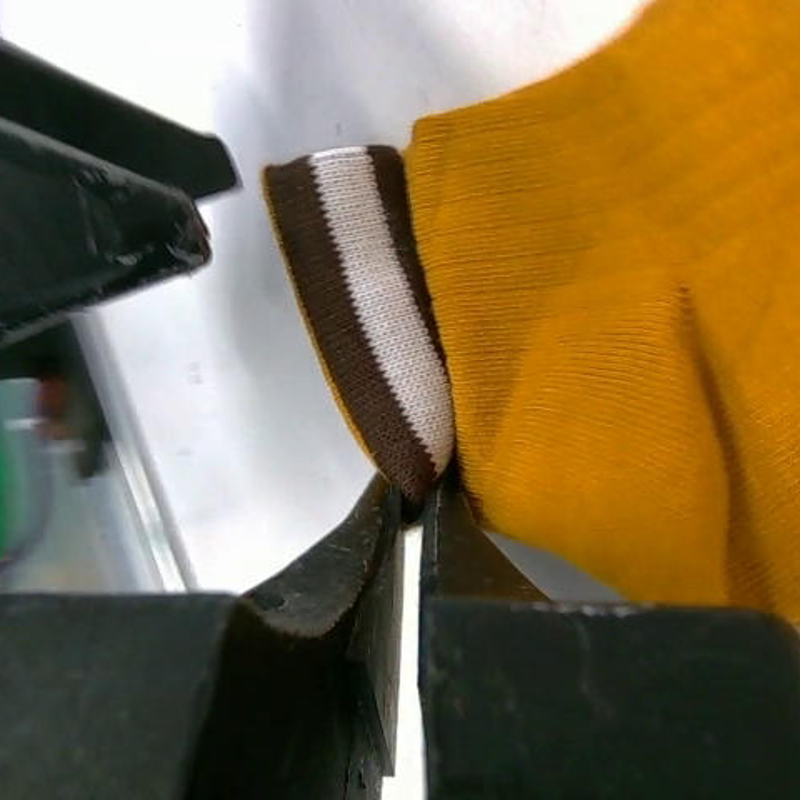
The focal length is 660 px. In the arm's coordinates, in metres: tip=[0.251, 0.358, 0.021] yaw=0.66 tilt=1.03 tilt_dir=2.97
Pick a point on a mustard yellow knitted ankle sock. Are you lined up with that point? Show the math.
Mustard yellow knitted ankle sock: at (690, 240)
Spot straight below the gripper: (440, 472)
Error right in the picture ≈ 0.058 m
Error up in the picture ≈ 0.051 m
Picture right, in the arm's axes = (cos(yaw), sin(yaw)) = (cos(0.66), sin(0.66)) = (0.790, 0.613)
Picture up, in the arm's axes = (-sin(yaw), cos(yaw)) = (-0.613, 0.790)
Move = error right × picture right + error up × picture up = 0.058 × (0.790, 0.613) + 0.051 × (-0.613, 0.790) = (0.015, 0.076) m
Target = tip + move = (0.251, 0.358) + (0.015, 0.076) = (0.266, 0.434) m
Distance to move = √(0.015² + 0.076²) = 0.077 m
Lined up (within 0.02 m)? 0.077 ≥ 0.02, so no
